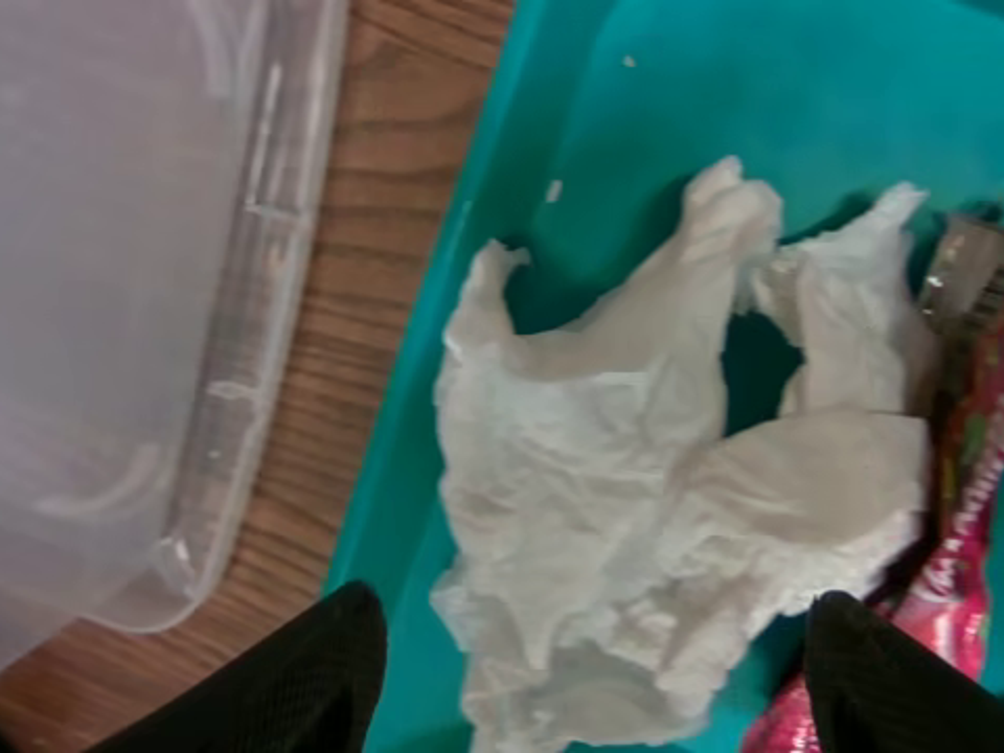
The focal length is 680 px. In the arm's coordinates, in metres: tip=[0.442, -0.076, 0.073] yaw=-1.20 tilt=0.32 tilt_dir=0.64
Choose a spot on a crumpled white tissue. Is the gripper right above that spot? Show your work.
Crumpled white tissue: at (659, 482)
Spot straight below the gripper: (612, 514)
Offset right in the image ≈ 0.010 m
Offset up in the image ≈ 0.008 m
Image right, in the arm's axes = (cos(yaw), sin(yaw)) = (cos(-1.20), sin(-1.20)) = (0.362, -0.932)
Image up, in the arm's axes = (-sin(yaw), cos(yaw)) = (0.932, 0.362)
Move = offset right × image right + offset up × image up = 0.010 × (0.362, -0.932) + 0.008 × (0.932, 0.362) = (0.011, -0.006) m
Target = tip + move = (0.442, -0.076) + (0.011, -0.006) = (0.453, -0.082) m
Length of the move = √(0.011² + (-0.006)²) = 0.013 m
Lined up (within 0.02 m)? 0.013 < 0.02, so yes
